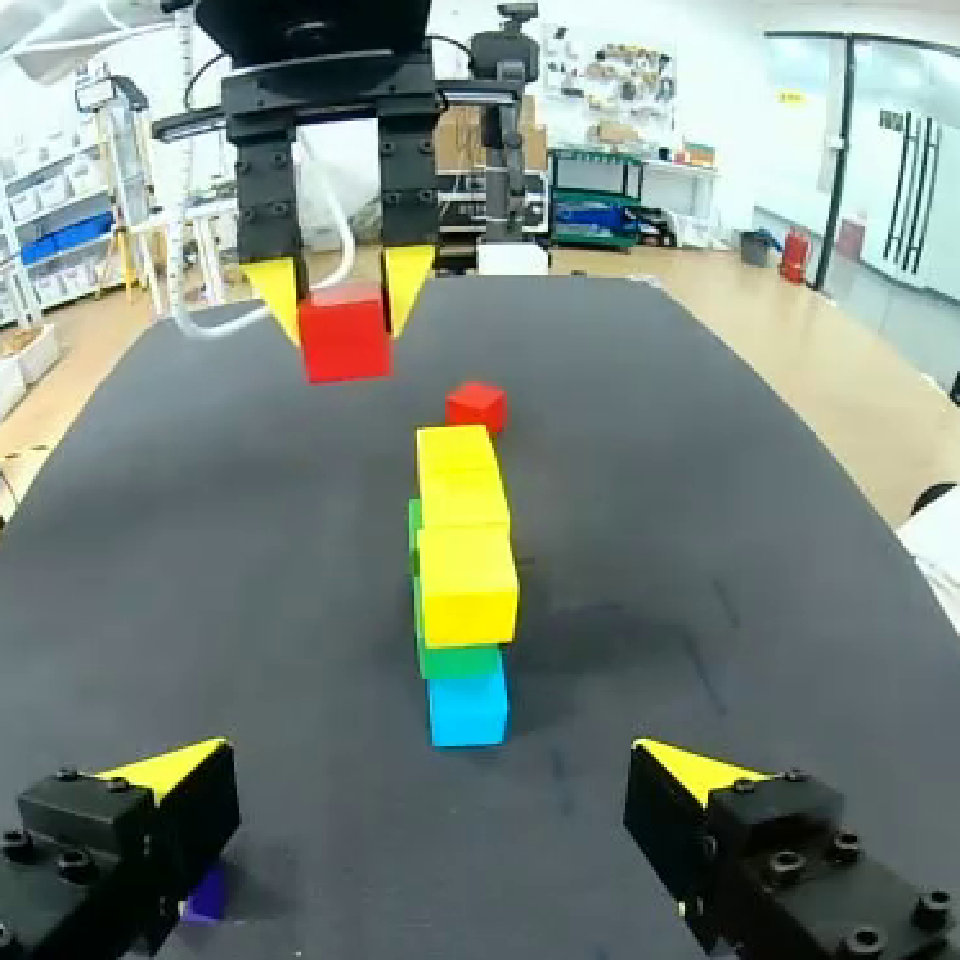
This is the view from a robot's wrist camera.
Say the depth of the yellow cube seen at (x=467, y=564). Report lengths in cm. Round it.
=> 17 cm
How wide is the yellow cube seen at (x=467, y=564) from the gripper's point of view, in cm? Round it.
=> 3 cm
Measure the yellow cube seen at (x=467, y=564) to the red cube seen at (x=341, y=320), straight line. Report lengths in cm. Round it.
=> 10 cm
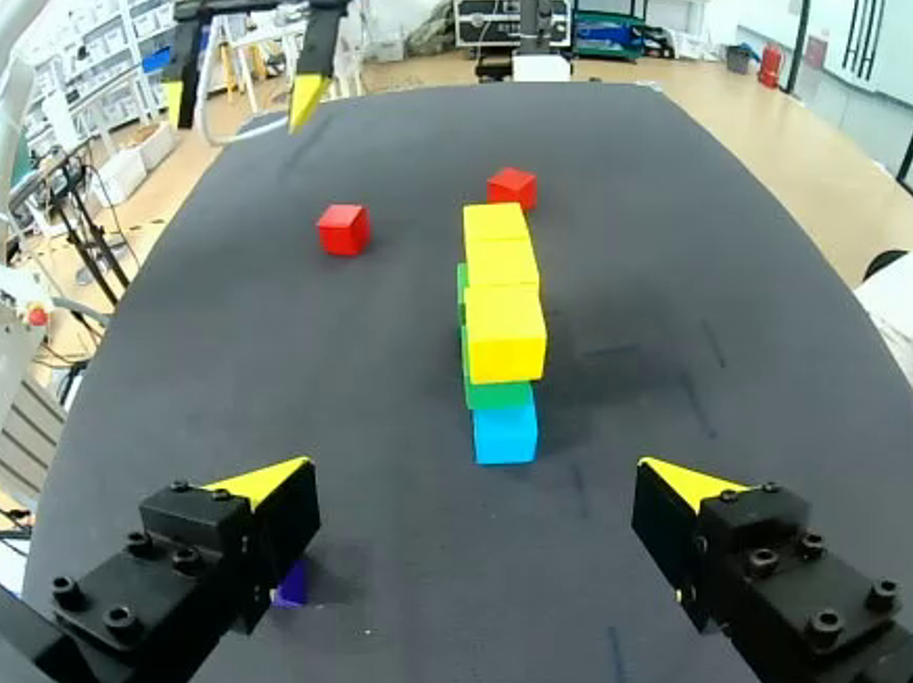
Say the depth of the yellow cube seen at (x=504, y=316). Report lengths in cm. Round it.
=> 17 cm
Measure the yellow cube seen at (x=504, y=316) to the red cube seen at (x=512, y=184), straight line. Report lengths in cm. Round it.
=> 21 cm
